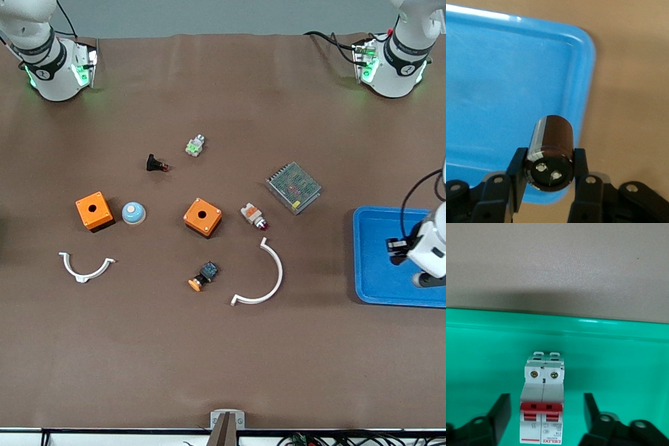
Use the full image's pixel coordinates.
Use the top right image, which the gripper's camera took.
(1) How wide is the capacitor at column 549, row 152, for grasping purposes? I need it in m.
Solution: 0.028 m
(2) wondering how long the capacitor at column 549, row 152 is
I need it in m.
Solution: 0.050 m
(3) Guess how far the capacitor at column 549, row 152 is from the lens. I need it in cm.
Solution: 13.4 cm
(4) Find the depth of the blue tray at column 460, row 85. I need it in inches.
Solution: 13.2 in
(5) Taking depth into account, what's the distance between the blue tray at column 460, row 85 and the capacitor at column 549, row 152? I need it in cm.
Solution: 24.8 cm
